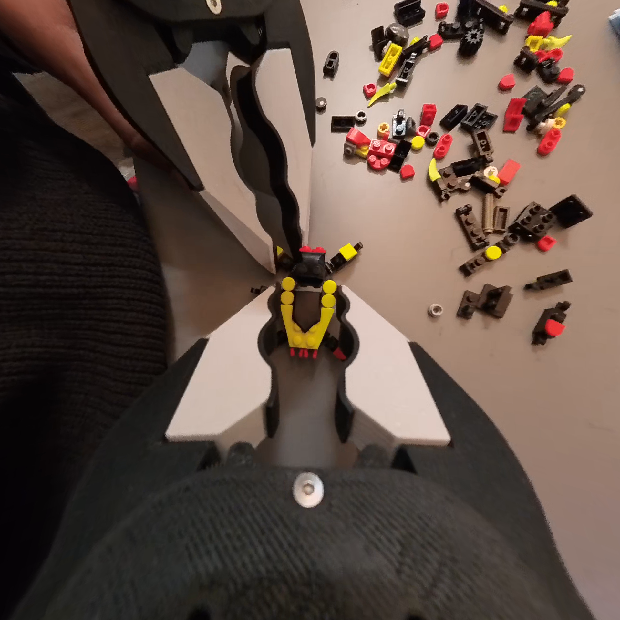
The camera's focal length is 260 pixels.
[request] Which one is closer up, the spot at pixel (155, 180) or the spot at pixel (422, 296)?
A: the spot at pixel (155, 180)
B: the spot at pixel (422, 296)
[reply] B
[request] By what amount is the spot at pixel (90, 204) deeper than the spot at pixel (387, 537)?
A: 7 cm
B: 17 cm
C: 11 cm
[reply] C
[request] What's the depth to the spot at pixel (147, 68)?
A: 18 cm
B: 9 cm
[reply] B
[request] Where along the depth axis is the spot at pixel (599, 501), counting from the camera?
A: 29 cm
B: 3 cm
C: 14 cm
D: 7 cm
[reply] C
[request] Guess how far the spot at pixel (511, 318) is from the lens.
A: 25 cm
B: 63 cm
C: 40 cm
D: 16 cm
[reply] D
